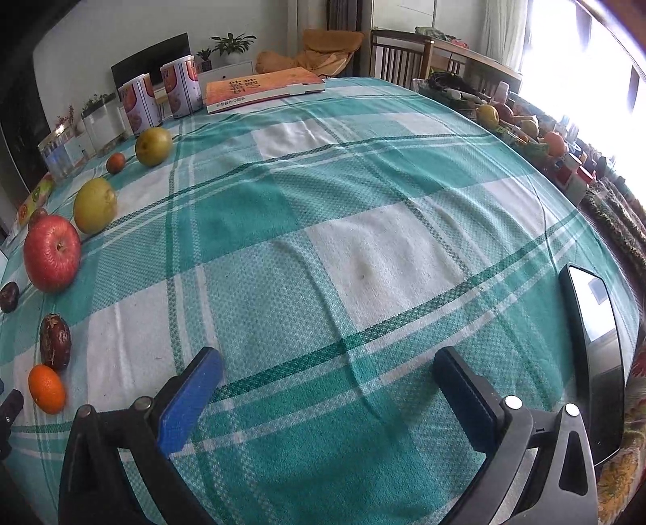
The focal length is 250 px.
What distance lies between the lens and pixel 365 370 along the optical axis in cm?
10.7

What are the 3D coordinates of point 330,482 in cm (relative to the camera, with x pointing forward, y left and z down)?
(7.8, -0.2, 8.5)

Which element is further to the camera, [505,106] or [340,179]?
[505,106]

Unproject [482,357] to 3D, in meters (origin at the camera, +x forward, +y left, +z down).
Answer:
(0.106, -0.081, 0.041)

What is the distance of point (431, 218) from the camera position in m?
0.163

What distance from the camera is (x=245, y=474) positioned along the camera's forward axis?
3.08 inches

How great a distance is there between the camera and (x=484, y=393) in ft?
0.219

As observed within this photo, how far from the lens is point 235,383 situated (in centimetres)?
10.3

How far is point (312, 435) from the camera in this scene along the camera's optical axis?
0.090 meters

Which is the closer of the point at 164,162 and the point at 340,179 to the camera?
the point at 340,179

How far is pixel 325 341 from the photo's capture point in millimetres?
115

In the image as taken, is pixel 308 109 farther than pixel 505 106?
No

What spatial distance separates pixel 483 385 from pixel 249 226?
0.514 ft

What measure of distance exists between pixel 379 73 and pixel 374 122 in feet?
6.841

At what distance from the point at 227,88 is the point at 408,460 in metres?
0.534

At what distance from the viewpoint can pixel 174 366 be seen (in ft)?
0.345

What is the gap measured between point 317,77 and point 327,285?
42.4cm

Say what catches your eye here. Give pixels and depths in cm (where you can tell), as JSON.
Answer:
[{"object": "phone", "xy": [594, 347]}, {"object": "yellow pear", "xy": [95, 205]}, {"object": "date", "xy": [55, 341]}, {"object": "apple", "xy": [51, 252]}, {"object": "green pear", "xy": [153, 145], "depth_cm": 20.0}, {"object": "book", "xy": [262, 87], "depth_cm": 31.7}]
